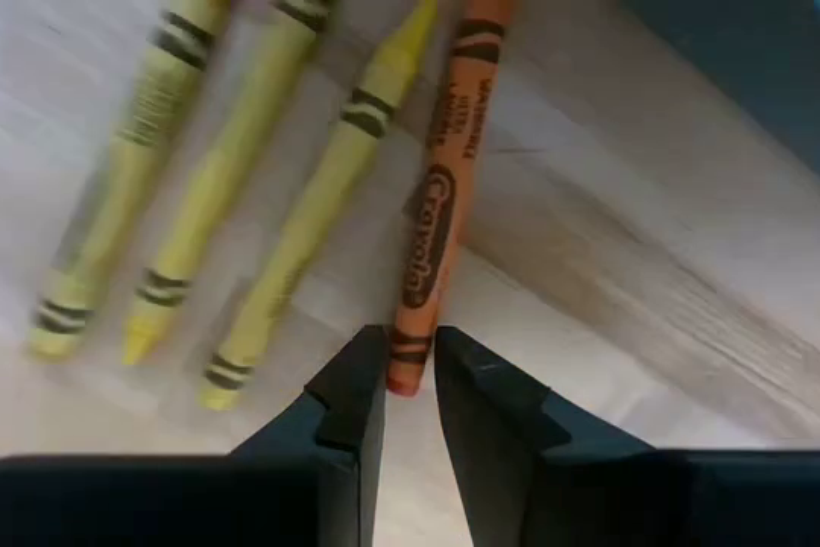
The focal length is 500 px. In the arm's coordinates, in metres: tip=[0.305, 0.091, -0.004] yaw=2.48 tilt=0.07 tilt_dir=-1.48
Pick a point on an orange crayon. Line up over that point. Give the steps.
Orange crayon: pixel (433, 227)
Going straight down, the gripper lands at: (420, 354)
Error right in the picture ≈ 0.001 m
Error up in the picture ≈ 0.029 m
Picture right, in the arm's axes = (cos(yaw), sin(yaw)) = (cos(2.48), sin(2.48)) = (-0.789, 0.614)
Picture up, in the arm's axes = (-sin(yaw), cos(yaw)) = (-0.614, -0.789)
Move = error right × picture right + error up × picture up = 0.001 × (-0.789, 0.614) + 0.029 × (-0.614, -0.789) = (-0.019, -0.022) m
New position = tip + move = (0.305, 0.091) + (-0.019, -0.022) = (0.286, 0.069) m
Length of the move = √((-0.019)² + (-0.022)²) = 0.029 m
Lined up to begin with (within 0.02 m)? 0.029 ≥ 0.02, so no
